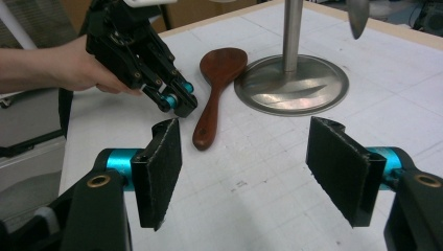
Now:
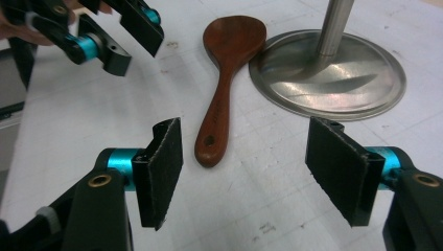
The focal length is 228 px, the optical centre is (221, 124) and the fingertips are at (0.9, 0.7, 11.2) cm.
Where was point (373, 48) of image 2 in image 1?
[326, 65]
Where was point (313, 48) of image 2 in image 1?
[280, 67]
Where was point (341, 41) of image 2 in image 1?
[297, 60]
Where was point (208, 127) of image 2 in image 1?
[202, 123]
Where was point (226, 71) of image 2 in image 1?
[215, 87]
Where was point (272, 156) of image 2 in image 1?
[247, 141]
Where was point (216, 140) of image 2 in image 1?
[208, 131]
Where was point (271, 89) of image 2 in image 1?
[250, 98]
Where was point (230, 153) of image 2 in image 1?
[218, 141]
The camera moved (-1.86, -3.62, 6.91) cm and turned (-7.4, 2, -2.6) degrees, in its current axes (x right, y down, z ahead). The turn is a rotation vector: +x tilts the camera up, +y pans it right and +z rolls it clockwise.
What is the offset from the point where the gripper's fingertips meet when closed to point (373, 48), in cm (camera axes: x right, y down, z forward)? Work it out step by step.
Match in image 1: (326, 65)
Lens distortion: small
Corrected for the turn = (326, 65) rotated by (7.4, -2, 2.6) degrees = (324, 38)
Parallax in x = 324 - 373 = -49 px
Pixels from centre = 324 - 221 = 103 px
Depth = (focal length * move right - pixels from centre * move ahead) / parallax = (228 * (-1.86) - 103 * 6.91) / (-49) = (-424.08 - 711.73) / (-49) = -1135.81 / (-49) = 23.2 cm
Right of the camera ≈ 15.6 cm
Down from the camera ≈ -7.9 cm
Offset = (right, down, depth) - fingertips = (15.6, -7.9, 23.2) - (0.9, 0.7, 11.2) = (14.7, -8.6, 12.0) cm
Is that point where the fingertips would close? no
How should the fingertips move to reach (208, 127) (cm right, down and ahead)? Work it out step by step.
Match in image 1: (202, 123)
Lens distortion: small
Corrected for the turn = (202, 123) rotated by (7.4, -2, 2.6) degrees = (194, 92)
Parallax in y = 92 - 127 = -35 px
Pixels from centre = 92 - 124 = -32 px
Depth = (focal length * move down - pixels from centre * move ahead) / parallax = (228 * (-3.62) - (-32) * 6.91) / (-35) = (-825.36 - (-221.12)) / (-35) = -604.24 / (-35) = 17.3 cm
Right of the camera = (x - centre x) * depth / focal length = (208 - 221) * 17.3 / 228 = -1.0 cm
Down from the camera = (y - centre y) * depth / focal length = (127 - 124) * 17.3 / 228 = 0.2 cm
Offset = (right, down, depth) - fingertips = (-1.0, 0.2, 17.3) - (0.9, 0.7, 11.2) = (-1.9, -0.5, 6.1) cm
Is that point where the fingertips would close? no
